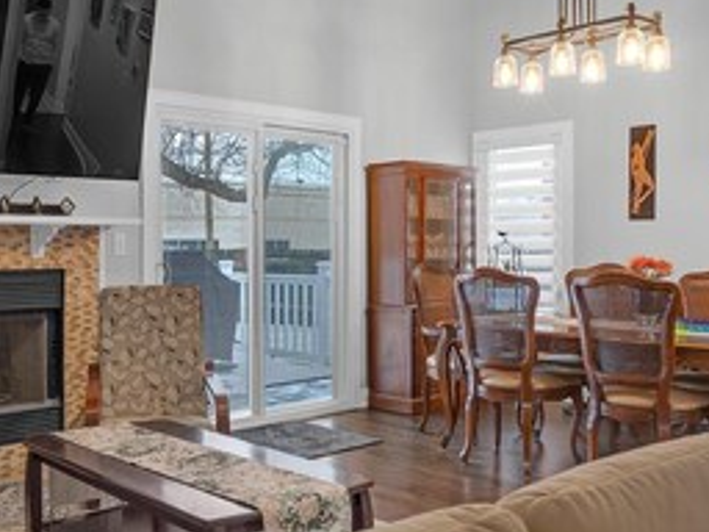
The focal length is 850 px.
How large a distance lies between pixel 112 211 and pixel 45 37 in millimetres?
1059

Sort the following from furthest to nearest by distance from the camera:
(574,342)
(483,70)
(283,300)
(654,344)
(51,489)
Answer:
(483,70), (283,300), (574,342), (654,344), (51,489)

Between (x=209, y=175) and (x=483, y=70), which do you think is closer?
(x=209, y=175)

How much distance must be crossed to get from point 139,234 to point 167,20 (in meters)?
1.28

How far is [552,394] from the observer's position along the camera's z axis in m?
4.64

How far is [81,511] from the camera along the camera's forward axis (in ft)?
11.4

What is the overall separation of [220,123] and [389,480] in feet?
7.69

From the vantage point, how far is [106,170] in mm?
4331

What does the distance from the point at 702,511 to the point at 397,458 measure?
3.75 meters

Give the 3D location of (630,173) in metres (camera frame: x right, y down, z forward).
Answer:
(1.82, -0.65, 6.23)

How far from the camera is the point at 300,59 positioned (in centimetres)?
568

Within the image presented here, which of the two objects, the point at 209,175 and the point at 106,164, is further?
the point at 209,175

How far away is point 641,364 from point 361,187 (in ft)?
8.33

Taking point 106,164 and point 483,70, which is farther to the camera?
point 483,70

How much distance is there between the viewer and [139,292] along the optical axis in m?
3.89

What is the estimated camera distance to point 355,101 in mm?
6068

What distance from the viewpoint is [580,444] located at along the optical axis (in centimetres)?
484

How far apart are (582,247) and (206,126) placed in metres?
2.92

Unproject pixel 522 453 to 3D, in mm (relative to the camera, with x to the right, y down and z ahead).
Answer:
(886, 1034, 5020)

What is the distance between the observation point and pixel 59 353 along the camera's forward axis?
4.31 metres

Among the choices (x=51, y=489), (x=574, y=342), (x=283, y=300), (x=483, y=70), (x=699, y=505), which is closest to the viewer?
(x=699, y=505)

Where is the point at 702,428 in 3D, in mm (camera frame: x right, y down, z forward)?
(1848, 880, 5133)

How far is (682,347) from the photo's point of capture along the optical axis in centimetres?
415
